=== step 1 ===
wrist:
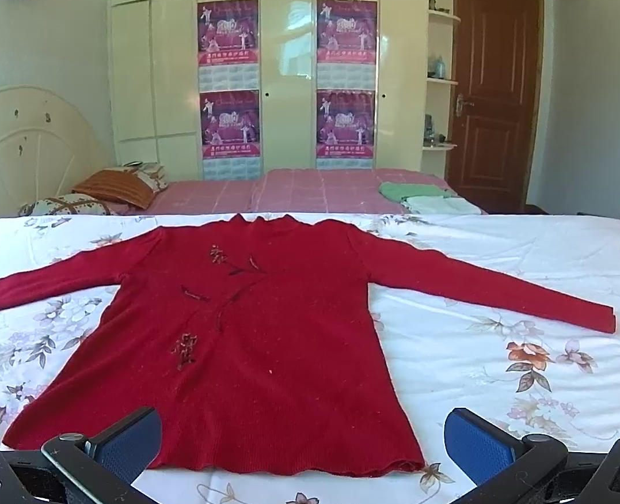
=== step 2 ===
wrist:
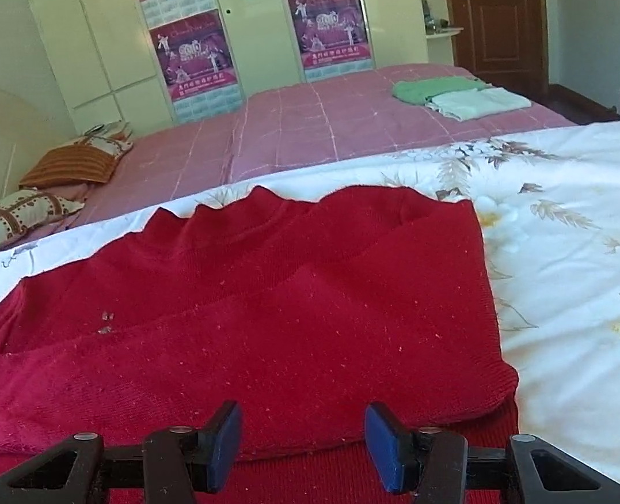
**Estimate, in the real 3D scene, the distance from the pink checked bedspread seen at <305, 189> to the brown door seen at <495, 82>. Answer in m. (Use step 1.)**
It's about 2.03 meters.

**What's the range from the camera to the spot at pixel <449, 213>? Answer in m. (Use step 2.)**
That's 0.28 meters.

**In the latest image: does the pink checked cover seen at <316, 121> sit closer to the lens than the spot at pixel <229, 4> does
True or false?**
True

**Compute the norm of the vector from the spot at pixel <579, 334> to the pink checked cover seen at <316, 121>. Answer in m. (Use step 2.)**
The distance is about 1.17 meters.

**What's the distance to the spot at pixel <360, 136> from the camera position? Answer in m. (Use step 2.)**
1.10 meters or so.

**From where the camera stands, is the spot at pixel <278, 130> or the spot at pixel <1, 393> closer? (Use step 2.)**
Pretty sure it's the spot at pixel <1, 393>.

